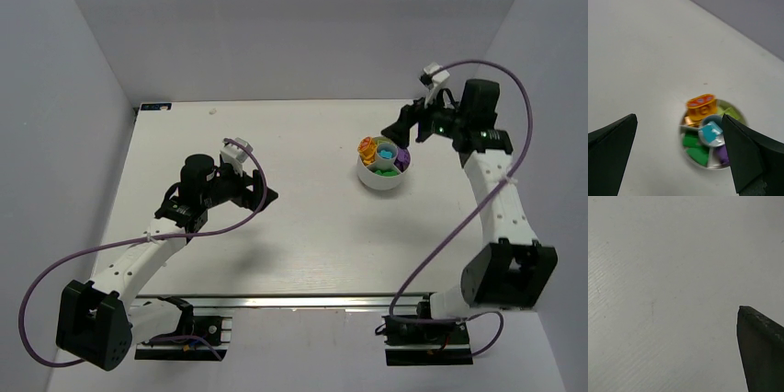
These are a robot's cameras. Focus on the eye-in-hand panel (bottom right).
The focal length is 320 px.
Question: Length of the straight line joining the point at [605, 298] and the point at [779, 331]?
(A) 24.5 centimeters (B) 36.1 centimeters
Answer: A

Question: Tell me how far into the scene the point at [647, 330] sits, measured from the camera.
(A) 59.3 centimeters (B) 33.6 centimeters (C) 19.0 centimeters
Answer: B

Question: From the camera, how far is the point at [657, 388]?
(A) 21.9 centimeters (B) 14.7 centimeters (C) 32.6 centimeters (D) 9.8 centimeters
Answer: C

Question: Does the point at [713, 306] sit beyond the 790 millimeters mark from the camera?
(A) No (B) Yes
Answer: A

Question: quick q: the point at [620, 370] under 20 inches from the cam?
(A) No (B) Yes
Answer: B

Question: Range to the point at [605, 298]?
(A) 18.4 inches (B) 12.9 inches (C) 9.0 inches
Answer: B

